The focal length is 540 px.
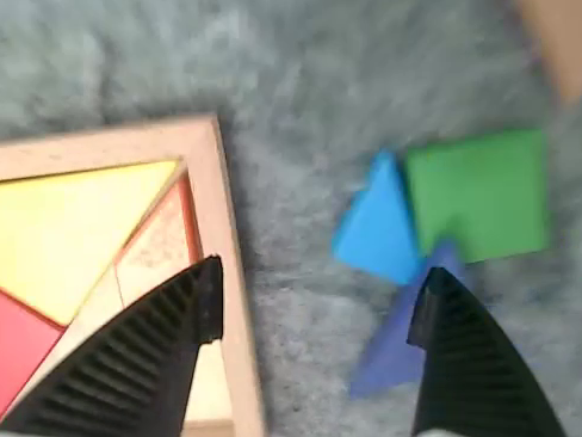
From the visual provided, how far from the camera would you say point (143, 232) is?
15.5 cm

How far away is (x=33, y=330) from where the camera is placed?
168mm

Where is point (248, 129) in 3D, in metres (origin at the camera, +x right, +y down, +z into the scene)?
(-0.012, -0.025, 0.149)

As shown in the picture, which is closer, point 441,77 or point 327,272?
point 441,77

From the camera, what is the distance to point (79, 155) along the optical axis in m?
0.14

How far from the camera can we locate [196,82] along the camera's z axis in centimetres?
14.3

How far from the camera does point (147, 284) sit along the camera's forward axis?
6.40 inches

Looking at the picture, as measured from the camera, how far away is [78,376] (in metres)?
0.09

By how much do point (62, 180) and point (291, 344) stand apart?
0.09 m

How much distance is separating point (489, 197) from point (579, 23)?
0.159 feet

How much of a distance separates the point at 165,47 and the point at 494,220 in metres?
0.10

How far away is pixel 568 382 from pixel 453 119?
99 millimetres

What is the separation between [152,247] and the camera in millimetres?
157

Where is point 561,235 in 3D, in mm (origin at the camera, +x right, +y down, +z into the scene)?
(79, 5, 162)

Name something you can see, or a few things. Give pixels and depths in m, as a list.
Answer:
- light blue triangle (382, 227): 0.155 m
- green square (478, 195): 0.151 m
- tan triangle (565, 0): 0.133 m

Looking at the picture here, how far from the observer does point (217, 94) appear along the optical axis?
0.14 m
